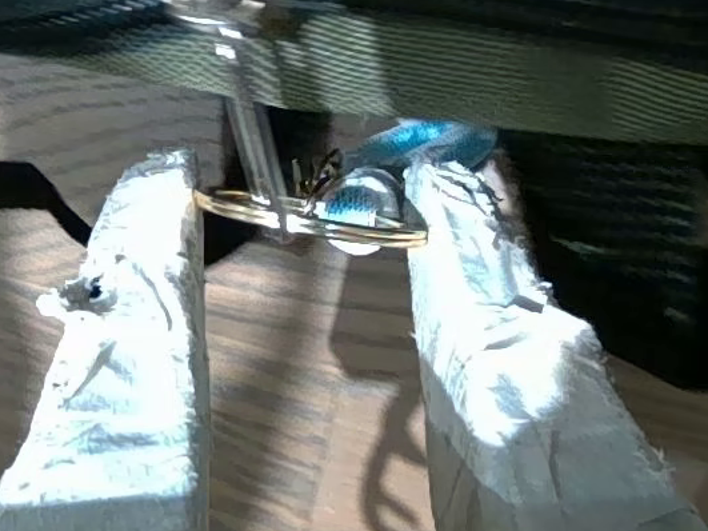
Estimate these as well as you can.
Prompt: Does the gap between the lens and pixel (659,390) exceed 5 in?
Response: Yep.

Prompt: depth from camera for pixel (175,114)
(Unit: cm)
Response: Approx. 26.2 cm.

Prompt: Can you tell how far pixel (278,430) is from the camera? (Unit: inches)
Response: Approx. 11.4 in.

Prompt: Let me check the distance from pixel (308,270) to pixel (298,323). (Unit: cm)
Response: Approx. 1.9 cm.

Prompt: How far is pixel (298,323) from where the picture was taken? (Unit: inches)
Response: Approx. 10.9 in.

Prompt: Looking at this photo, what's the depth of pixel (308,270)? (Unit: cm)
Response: Approx. 26.9 cm.

